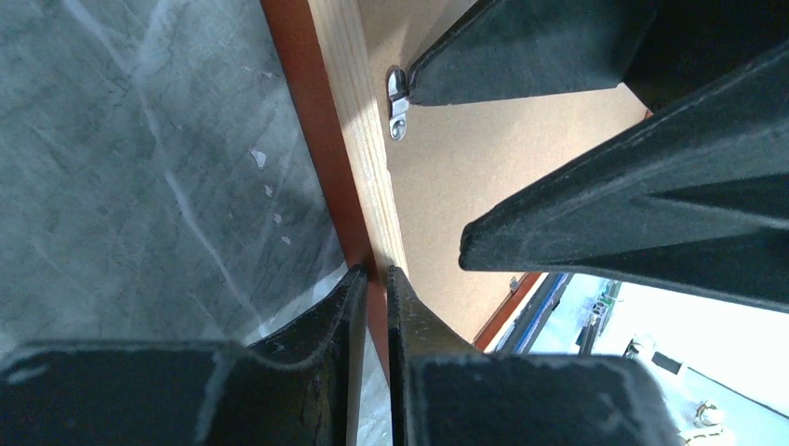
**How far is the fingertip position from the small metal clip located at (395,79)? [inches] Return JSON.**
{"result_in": 2.7}

